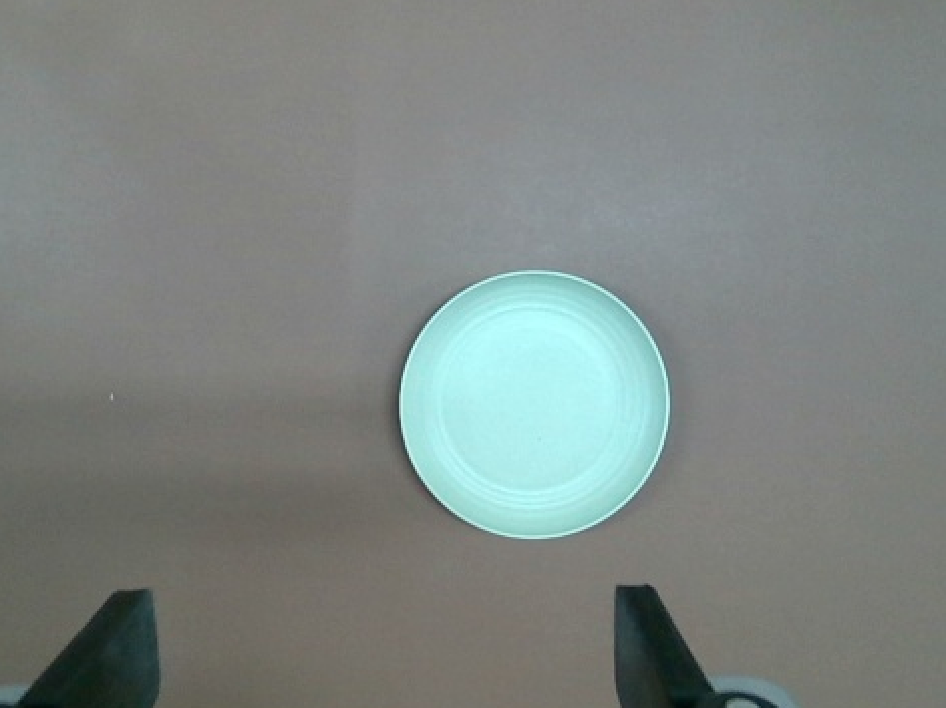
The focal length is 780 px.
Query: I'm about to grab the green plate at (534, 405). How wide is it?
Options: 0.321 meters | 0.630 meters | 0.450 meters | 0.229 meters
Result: 0.229 meters
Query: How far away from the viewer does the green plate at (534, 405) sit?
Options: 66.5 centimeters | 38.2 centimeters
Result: 66.5 centimeters
